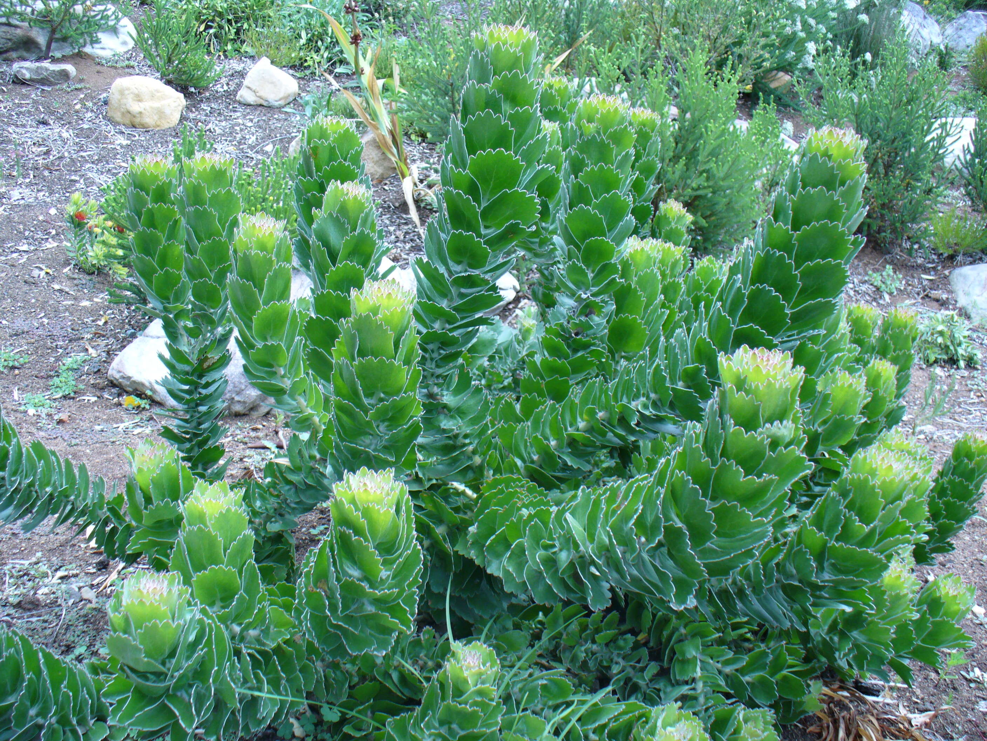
The green leafy shrub near column 889, row 133: how wide in meters?
Answer:
approx. 0.41 m
Tell me the width of the small white stone near column 267, row 86 in the real world. (Unit: meters)
Answer:
approx. 0.14 m
nearer the camera? the green leafy shrub near column 889, row 133 or the small flowering plant near column 94, row 238
Answer:
the small flowering plant
Which one's further back, the gray rock near column 152, row 371 or the small white stone near column 267, row 86?
Answer:
the small white stone
